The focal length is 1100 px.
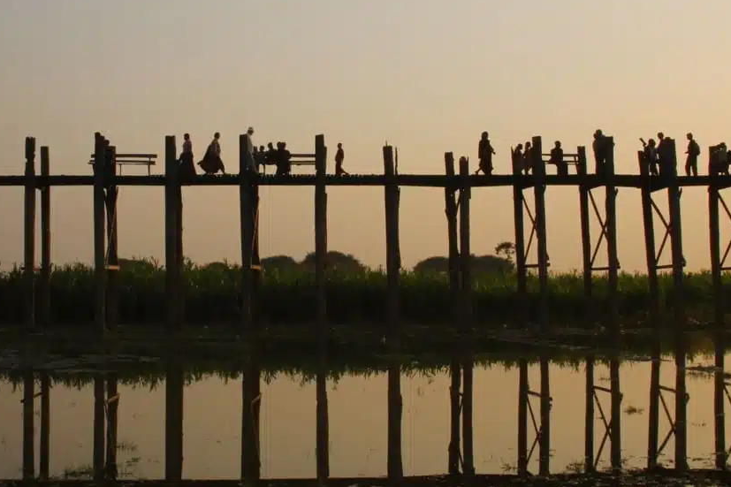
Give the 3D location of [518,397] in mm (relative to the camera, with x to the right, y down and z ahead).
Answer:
(2258, 2290, 16861)

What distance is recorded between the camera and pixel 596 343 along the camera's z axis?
2431 cm

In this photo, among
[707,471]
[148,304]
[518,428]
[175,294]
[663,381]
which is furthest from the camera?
[148,304]

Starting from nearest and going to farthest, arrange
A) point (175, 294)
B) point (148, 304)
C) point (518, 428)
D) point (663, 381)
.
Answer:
point (518, 428)
point (663, 381)
point (175, 294)
point (148, 304)

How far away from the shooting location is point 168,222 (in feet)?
78.1

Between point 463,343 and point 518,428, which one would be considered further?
point 463,343

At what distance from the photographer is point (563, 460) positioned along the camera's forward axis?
12.1 m

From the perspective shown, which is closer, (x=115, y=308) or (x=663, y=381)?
(x=663, y=381)

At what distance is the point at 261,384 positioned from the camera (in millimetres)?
18088

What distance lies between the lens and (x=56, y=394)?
16398mm

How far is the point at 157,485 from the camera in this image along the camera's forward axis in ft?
34.6

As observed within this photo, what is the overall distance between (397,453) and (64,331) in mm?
14741

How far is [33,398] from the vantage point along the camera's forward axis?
15876mm

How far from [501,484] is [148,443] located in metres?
4.26

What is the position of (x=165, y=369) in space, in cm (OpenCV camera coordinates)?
(-358, 227, 1966)

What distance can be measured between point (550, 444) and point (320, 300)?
1178 centimetres

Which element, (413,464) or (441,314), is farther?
(441,314)

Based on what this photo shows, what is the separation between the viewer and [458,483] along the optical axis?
10.9m

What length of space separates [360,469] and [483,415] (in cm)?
404

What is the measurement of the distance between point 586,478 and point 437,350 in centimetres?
1226

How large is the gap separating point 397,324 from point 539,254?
148 inches

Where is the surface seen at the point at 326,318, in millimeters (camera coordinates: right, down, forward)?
(-980, 1869, 27587)

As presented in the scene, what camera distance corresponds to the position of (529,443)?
516 inches
